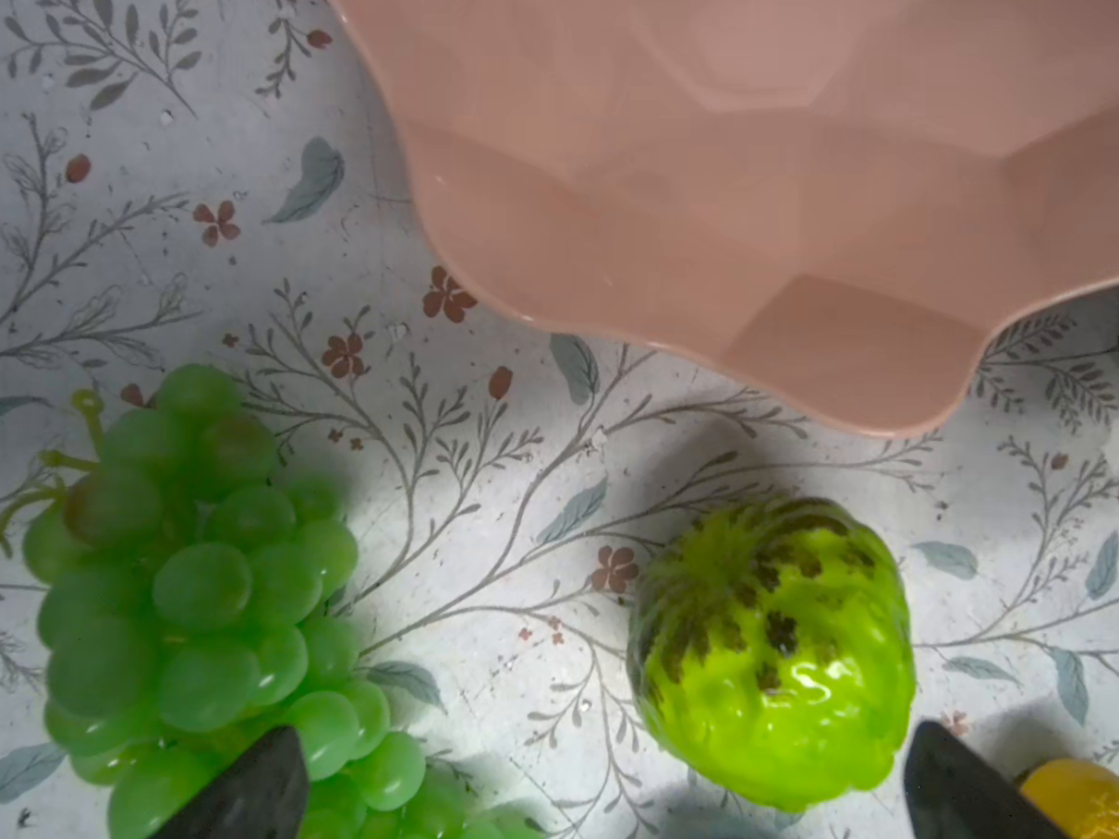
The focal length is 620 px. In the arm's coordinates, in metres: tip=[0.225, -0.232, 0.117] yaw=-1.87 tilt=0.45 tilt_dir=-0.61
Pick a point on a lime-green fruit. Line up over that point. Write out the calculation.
Lime-green fruit: at (769, 655)
Where the gripper would land: (551, 559)
Offset right in the picture ~ 0.043 m
Offset up in the picture ~ -0.004 m
Picture right, in the arm's axes = (cos(yaw), sin(yaw)) = (cos(-1.87), sin(-1.87)) = (-0.295, -0.956)
Picture up, in the arm's axes = (-sin(yaw), cos(yaw)) = (0.956, -0.295)
Move = offset right * picture right + offset up * picture up = 0.043 * (-0.295, -0.956) + (-0.004) * (0.956, -0.295) = (-0.017, -0.040) m
Target = tip + move = (0.225, -0.232) + (-0.017, -0.040) = (0.208, -0.272) m
Length of the move = sqrt((-0.017)**2 + (-0.040)**2) = 0.043 m
Lined up before moving (within 0.02 m)? 0.043 >= 0.02, so no
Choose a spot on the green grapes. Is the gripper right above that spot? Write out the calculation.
Green grapes: at (194, 600)
Where the gripper would land: (551, 559)
Offset right in the picture ~ -0.078 m
Offset up in the picture ~ 0.011 m (measured in the arm's xy plane; from this camera angle, the point appears below the landing spot)
Picture right, in the arm's axes = (cos(yaw), sin(yaw)) = (cos(-1.87), sin(-1.87)) = (-0.295, -0.956)
Picture up, in the arm's axes = (-sin(yaw), cos(yaw)) = (0.956, -0.295)
Move = offset right * picture right + offset up * picture up = -0.078 * (-0.295, -0.956) + 0.011 * (0.956, -0.295) = (0.034, 0.071) m
Target = tip + move = (0.225, -0.232) + (0.034, 0.071) = (0.259, -0.161) m
Length of the move = sqrt(0.034**2 + 0.071**2) = 0.079 m
Lined up (within 0.02 m)? 0.079 >= 0.02, so no
